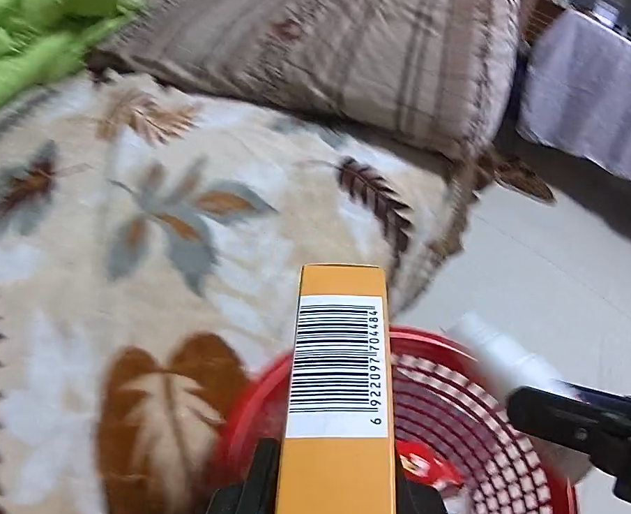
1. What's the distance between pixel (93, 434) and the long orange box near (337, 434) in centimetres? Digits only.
16.8
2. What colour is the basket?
The basket is red.
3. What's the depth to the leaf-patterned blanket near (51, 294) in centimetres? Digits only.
24.4
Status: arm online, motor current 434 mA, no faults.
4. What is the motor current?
The motor current is 434 mA.
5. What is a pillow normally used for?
It is used to support the head while resting or sleeping.
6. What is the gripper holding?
It is holding an orange box with a barcode on it.
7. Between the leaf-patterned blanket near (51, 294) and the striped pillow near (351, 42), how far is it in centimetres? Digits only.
42.3
